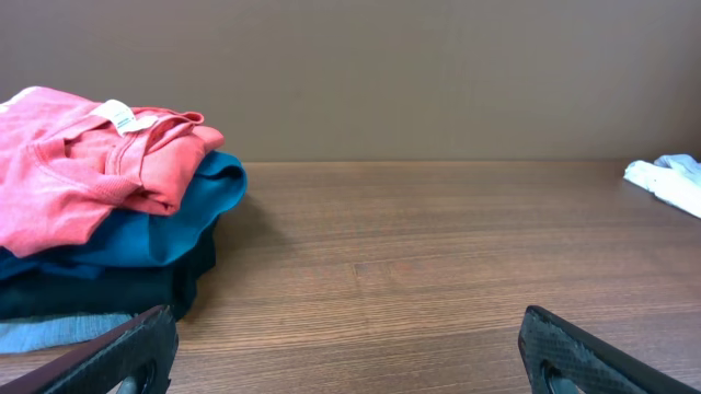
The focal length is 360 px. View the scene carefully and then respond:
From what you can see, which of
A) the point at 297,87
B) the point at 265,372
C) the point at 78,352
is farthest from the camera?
the point at 297,87

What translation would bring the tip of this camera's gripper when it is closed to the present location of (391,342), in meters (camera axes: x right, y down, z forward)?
(0.035, 0.090, 0.208)

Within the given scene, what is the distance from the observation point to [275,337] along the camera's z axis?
0.986ft

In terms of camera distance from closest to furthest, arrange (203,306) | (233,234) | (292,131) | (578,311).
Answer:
(203,306) < (578,311) < (233,234) < (292,131)

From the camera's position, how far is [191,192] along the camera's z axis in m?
0.319

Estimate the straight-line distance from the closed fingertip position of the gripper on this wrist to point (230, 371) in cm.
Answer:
22.1

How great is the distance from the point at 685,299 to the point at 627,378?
44.8cm

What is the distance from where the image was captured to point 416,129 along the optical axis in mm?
632

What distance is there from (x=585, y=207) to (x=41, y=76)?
825mm

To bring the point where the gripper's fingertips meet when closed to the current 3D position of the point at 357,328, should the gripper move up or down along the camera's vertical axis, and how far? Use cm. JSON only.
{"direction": "down", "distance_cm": 8.2}

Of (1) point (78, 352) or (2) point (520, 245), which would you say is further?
(2) point (520, 245)

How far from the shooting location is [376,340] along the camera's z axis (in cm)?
30.4

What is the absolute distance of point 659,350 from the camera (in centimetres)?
31.4

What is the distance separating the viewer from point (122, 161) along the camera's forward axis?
288 millimetres

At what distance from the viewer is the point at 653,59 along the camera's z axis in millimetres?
634

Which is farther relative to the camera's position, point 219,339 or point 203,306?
point 203,306

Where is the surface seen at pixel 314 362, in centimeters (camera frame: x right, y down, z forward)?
(-2.9, 13.2, 28.2)

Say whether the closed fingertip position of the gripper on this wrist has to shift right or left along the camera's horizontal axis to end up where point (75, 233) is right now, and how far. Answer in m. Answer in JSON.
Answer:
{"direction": "left", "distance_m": 0.184}

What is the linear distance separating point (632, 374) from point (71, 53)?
65.8 centimetres

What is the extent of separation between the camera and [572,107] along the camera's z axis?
659 millimetres

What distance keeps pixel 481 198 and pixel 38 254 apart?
1.696 feet

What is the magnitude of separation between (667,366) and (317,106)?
52.2 cm

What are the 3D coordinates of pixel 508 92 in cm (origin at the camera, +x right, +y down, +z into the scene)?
(27.7, -18.6, 62.3)

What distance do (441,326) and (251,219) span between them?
0.871ft

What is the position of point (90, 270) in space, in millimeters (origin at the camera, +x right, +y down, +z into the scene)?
(-191, 53, 257)

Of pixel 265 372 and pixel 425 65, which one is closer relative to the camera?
pixel 265 372

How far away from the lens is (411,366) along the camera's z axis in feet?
0.934
